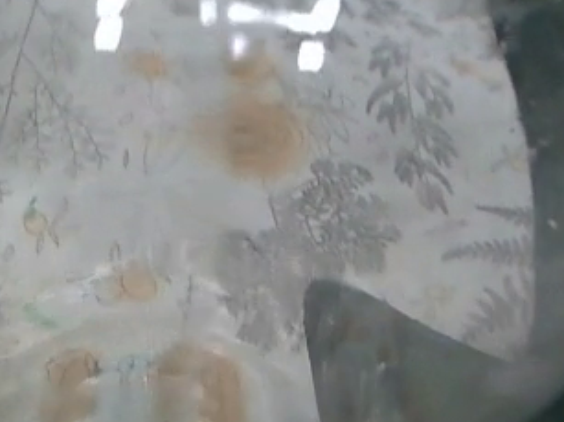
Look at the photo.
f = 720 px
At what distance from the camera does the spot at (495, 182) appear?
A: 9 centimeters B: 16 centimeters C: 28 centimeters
C: 28 centimeters
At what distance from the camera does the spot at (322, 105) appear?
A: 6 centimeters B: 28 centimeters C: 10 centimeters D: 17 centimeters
B: 28 centimeters
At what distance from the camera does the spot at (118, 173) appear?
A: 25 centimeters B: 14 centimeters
A: 25 centimeters
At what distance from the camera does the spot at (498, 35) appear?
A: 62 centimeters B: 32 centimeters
B: 32 centimeters
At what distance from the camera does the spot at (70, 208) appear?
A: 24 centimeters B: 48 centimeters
A: 24 centimeters
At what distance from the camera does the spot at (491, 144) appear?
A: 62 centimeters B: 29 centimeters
B: 29 centimeters
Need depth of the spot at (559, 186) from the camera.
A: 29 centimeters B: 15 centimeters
A: 29 centimeters
